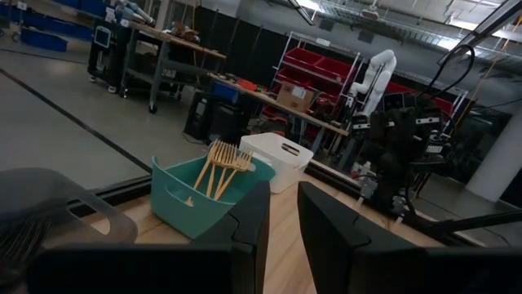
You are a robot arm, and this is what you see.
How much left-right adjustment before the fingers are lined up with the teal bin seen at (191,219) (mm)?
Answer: Looks like 97 mm left.
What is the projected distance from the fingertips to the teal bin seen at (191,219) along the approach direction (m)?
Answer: About 0.173 m.
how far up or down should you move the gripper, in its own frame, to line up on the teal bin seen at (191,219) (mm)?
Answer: The gripper should go 132 mm down.
